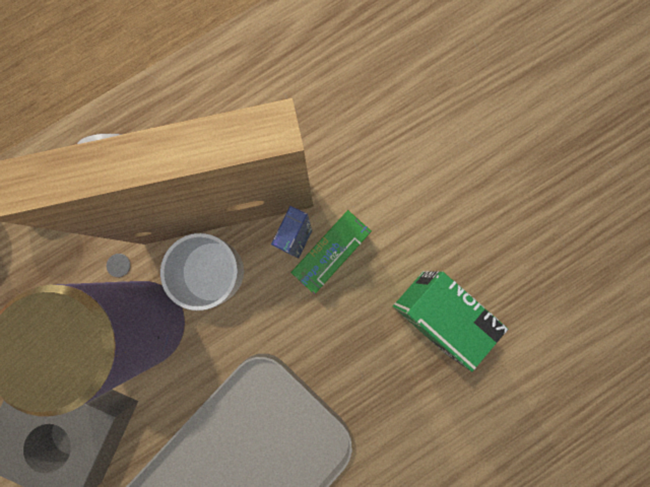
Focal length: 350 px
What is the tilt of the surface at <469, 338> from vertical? approx. 90 deg
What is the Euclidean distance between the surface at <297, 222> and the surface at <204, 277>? approx. 13 cm
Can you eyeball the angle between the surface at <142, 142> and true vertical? approx. 90 deg
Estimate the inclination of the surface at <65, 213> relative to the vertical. approx. 0 deg
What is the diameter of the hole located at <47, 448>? approx. 4 cm
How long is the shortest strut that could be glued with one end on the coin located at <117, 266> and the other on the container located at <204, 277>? approx. 5 cm
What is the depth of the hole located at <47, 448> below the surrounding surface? approx. 3 cm
